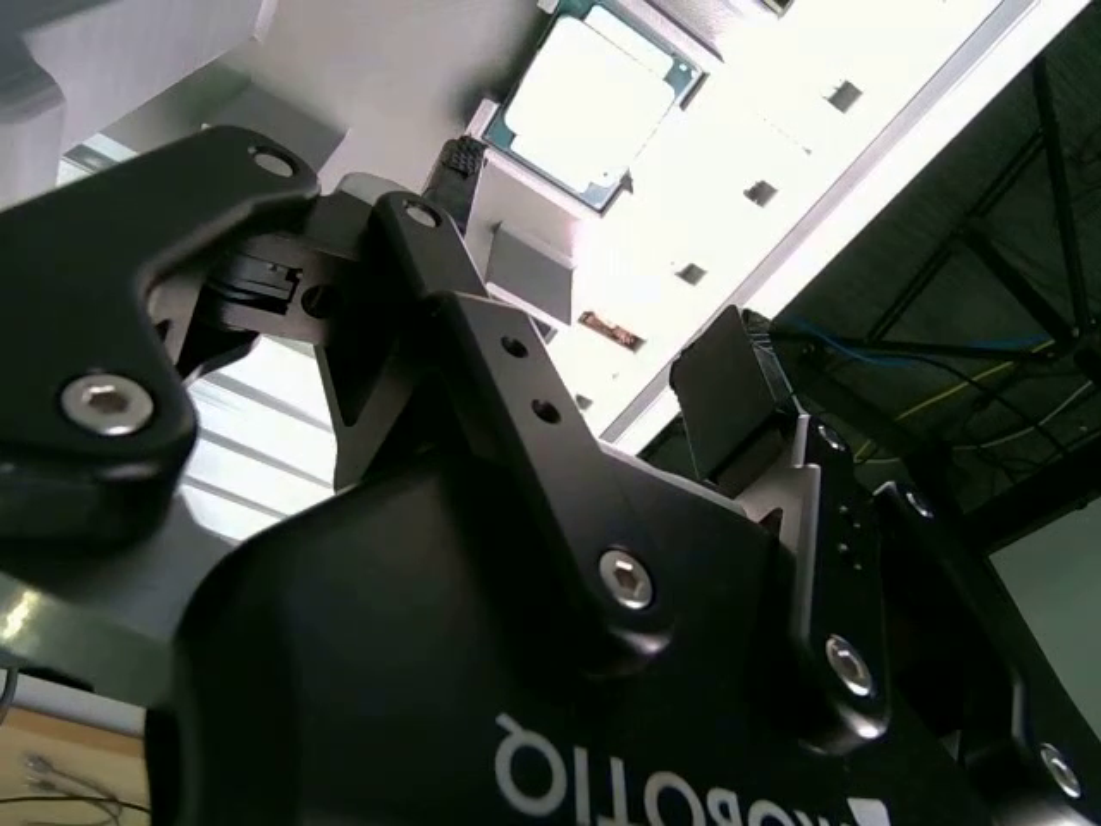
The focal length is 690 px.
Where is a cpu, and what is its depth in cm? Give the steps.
Position in the image: (594, 102)
Edges: (542, 172), (635, 31)
Span in the image = sqrt((635 - 542)^2 + (172 - 31)^2) = 169 px
Actual span: about 5.0 cm
Distance = focal length * actual span / span in the image = 690 * 5.0 / 169 = 20.4 cm
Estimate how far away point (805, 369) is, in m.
1.286
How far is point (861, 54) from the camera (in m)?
0.216
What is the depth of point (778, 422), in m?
0.124
